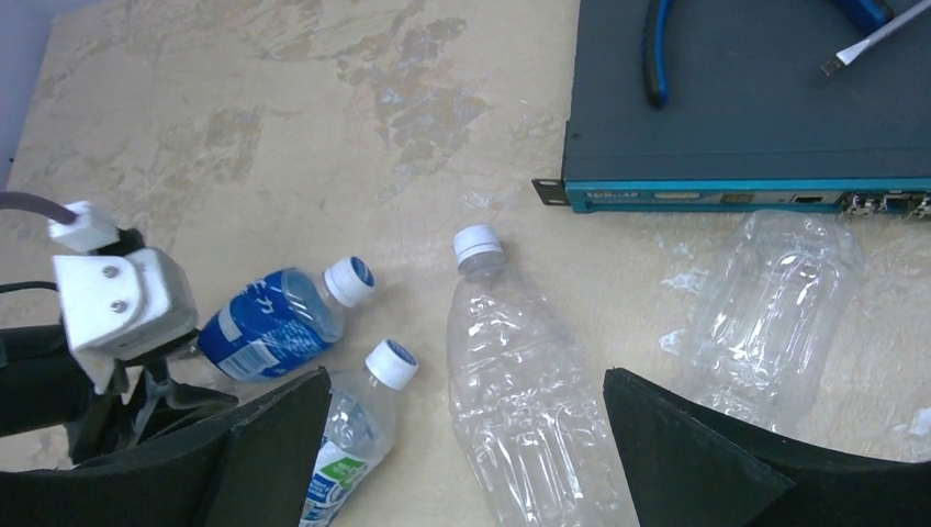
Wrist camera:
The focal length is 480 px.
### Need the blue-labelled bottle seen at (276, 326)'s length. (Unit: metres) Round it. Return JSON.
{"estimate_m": 0.12}

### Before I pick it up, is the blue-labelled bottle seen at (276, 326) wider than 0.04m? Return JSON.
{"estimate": true}

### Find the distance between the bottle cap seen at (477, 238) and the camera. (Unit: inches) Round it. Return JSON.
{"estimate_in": 12}

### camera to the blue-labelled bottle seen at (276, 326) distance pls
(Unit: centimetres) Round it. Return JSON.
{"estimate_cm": 31}

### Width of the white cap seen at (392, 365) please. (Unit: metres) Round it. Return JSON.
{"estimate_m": 0.03}

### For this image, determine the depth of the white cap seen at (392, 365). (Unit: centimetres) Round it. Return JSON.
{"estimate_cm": 29}

